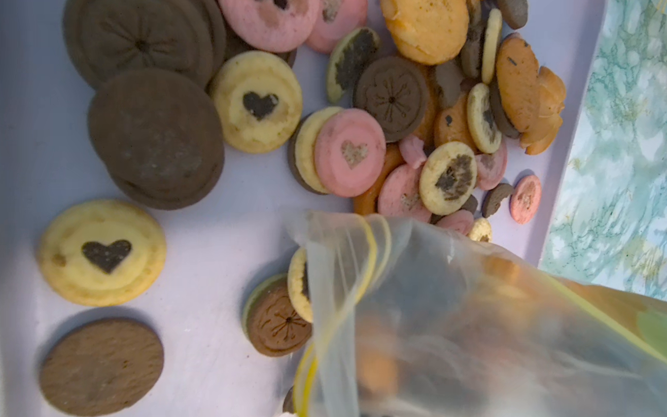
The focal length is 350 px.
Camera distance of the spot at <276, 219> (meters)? About 0.141 meters
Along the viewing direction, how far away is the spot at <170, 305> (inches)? About 5.0 inches
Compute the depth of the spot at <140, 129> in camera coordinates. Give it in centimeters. About 9.7 centimeters
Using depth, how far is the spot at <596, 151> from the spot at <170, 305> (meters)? About 0.327 meters
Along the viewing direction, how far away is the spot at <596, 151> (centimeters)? About 27.6 centimeters
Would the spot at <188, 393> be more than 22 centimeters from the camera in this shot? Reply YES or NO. NO
